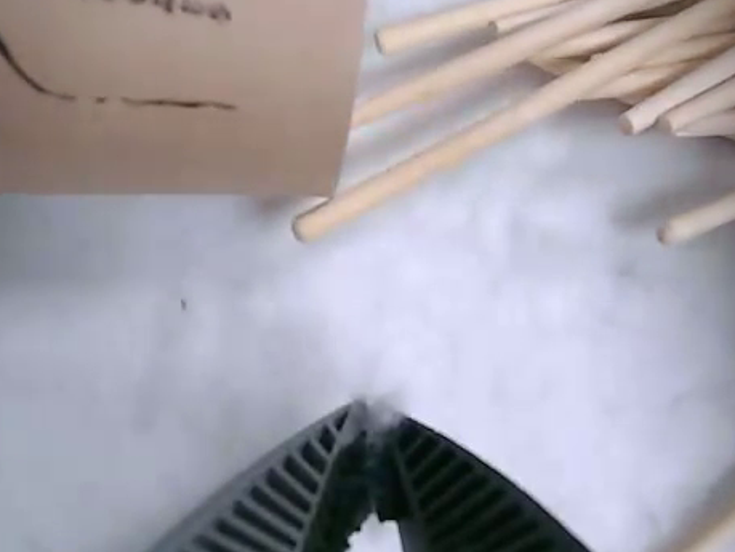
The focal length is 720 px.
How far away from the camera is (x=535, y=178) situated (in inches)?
6.61

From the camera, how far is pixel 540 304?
0.536 feet

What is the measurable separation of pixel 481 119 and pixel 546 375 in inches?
2.42

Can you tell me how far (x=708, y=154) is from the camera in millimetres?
168

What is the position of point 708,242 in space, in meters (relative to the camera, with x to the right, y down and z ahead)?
(0.080, -0.008, 0.165)

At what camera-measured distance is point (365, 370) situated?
16.1 cm

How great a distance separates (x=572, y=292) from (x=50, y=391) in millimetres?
117

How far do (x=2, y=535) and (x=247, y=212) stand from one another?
0.09m

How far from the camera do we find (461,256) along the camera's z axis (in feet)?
0.54

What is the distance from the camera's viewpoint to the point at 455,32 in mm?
163

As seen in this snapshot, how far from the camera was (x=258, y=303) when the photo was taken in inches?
6.43

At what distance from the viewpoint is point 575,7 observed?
161 mm

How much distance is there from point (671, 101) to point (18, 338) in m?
0.15

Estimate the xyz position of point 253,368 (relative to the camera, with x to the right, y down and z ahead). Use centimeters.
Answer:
(-2.5, 2.1, 16.1)
